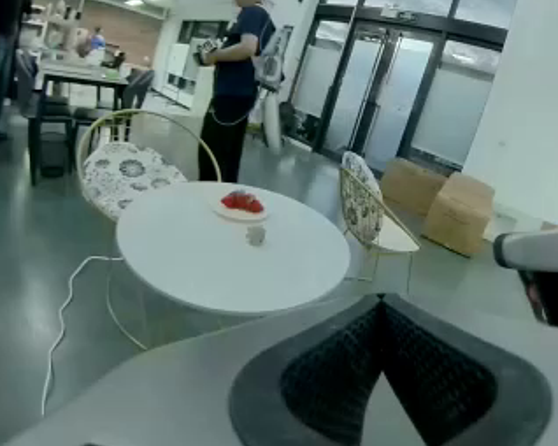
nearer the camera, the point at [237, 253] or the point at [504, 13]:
the point at [237, 253]
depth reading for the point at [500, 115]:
2.17 m
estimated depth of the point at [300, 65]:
4.29 m
